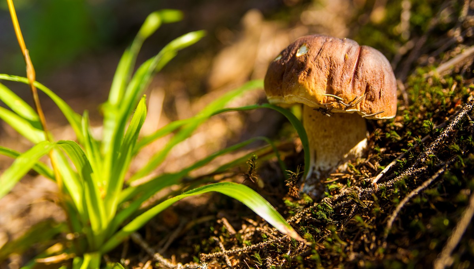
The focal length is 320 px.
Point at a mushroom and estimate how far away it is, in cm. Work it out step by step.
Position in the image: (332, 94)
Endpoints: (310, 36), (357, 157)
Apparent span = √((357 − 310)² + (157 − 36)²) = 130 px
Physical span ≈ 6.9 cm
Depth = focal length × physical span / apparent span = 320 × 6.9 / 130 = 17.0 cm
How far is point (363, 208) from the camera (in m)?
0.159
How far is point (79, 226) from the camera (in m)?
0.209
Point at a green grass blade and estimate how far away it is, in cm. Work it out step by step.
Position in the image: (219, 188)
Endpoints: (101, 247), (270, 205)
Apparent span = √((270 − 101)² + (247 − 205)²) = 174 px
Physical span ≈ 8.4 cm
Depth = focal length × physical span / apparent span = 320 × 8.4 / 174 = 15.4 cm
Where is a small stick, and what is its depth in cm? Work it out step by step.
Position in the image: (410, 196)
Endpoints: (383, 240), (452, 158)
Apparent span = √((452 − 383)² + (240 − 158)²) = 107 px
Physical span ≈ 4.8 cm
Depth = focal length × physical span / apparent span = 320 × 4.8 / 107 = 14.4 cm
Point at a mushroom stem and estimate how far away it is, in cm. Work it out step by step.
Position in the image: (332, 142)
Endpoints: (305, 191), (347, 113)
Apparent span = √((347 − 305)² + (191 − 113)²) = 89 px
Physical span ≈ 5.4 cm
Depth = focal length × physical span / apparent span = 320 × 5.4 / 89 = 19.4 cm
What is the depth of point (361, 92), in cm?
16.4
